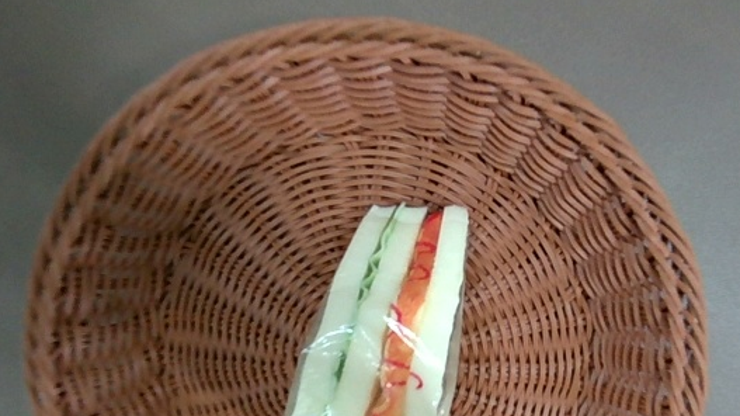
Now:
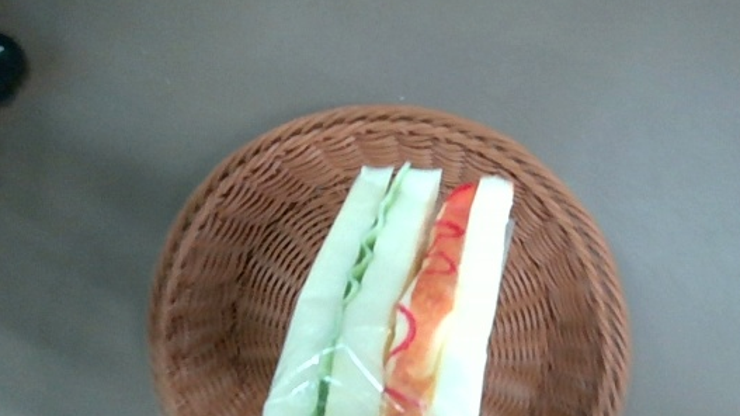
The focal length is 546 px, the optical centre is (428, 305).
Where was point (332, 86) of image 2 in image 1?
[366, 2]
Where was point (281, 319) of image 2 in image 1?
[233, 298]
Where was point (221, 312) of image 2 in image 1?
[151, 272]
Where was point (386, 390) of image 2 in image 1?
moved
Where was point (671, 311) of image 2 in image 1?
[737, 385]
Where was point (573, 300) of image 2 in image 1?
[633, 348]
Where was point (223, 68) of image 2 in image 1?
out of view
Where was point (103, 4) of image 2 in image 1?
out of view
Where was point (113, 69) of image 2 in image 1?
out of view
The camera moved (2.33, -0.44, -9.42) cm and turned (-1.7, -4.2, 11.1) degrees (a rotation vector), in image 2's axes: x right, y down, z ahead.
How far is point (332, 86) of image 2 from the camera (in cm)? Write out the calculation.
Match in image 1: (366, 2)
Lens distortion: small
Without the rotation = (366, 2) rotated by (1.7, 4.2, -11.1) degrees = (346, -2)
Disparity in y = -2 - 86 = -88 px
Pixels from centre = -2 - 305 = -307 px
Depth = (focal length * move down - pixels from centre * move ahead) / disparity = (546 * (-0.44) - (-307) * (-9.42)) / (-88) = (-240.24 - 2891.94) / (-88) = -3132.18 / (-88) = 35.6 cm
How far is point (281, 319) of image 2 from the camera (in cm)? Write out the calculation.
Match in image 1: (233, 298)
Lens distortion: small
Without the rotation = (233, 298) rotated by (1.7, 4.2, -11.1) degrees = (278, 315)
Disparity in y = 315 - 319 = -4 px, too small to triangulate
Estimated depth ≈ 37.2 cm
